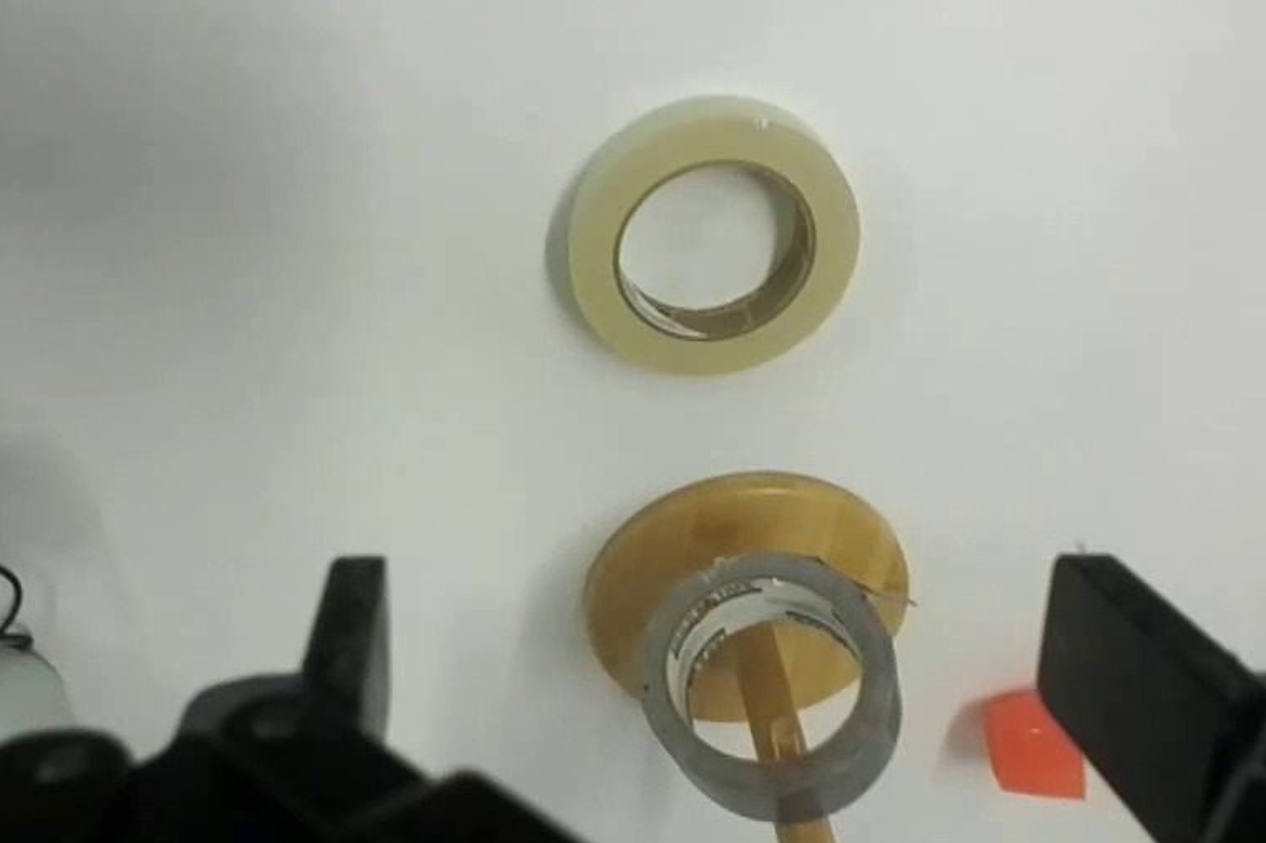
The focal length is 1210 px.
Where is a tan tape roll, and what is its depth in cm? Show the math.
Pixel: (705, 133)
Endpoints: (567, 236), (857, 236)
Apparent size = 857 - 567 = 290 px
True size ≈ 11.7 cm
Depth = focal length * true size / apparent size = 1210 * 11.7 / 290 = 48.8 cm
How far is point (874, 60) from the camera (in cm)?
47.5
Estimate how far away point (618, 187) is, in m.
0.48
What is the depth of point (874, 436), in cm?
57.5
